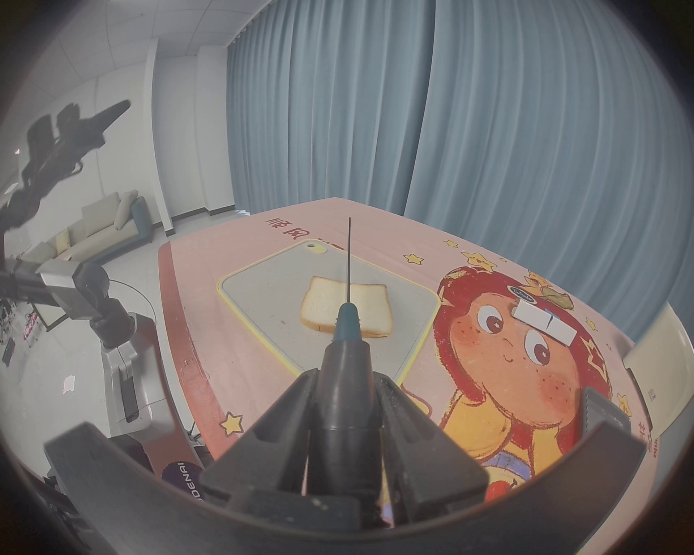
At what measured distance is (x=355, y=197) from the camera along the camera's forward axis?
1.225 metres

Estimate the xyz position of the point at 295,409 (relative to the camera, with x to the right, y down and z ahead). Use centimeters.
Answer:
(-1.9, 4.9, 6.0)

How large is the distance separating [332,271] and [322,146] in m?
1.362

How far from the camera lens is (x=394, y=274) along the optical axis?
282 millimetres

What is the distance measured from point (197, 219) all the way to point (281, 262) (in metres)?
3.468

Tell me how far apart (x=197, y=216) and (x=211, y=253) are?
11.520 ft

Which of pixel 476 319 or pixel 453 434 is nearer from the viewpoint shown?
pixel 453 434

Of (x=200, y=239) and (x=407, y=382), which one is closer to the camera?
(x=407, y=382)

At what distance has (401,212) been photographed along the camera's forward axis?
1037 mm

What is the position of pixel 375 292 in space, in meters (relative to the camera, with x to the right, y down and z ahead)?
(0.036, 0.019, 0.227)

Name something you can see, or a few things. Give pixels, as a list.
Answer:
- knife (348, 260)

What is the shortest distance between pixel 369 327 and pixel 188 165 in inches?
146.10

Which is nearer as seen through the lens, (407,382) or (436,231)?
(407,382)

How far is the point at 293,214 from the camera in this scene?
19.25 inches

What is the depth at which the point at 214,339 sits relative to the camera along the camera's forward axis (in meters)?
0.164

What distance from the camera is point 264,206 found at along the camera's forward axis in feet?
7.018

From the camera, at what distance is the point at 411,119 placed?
2.428 feet

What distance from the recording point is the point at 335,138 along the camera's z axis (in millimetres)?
1120
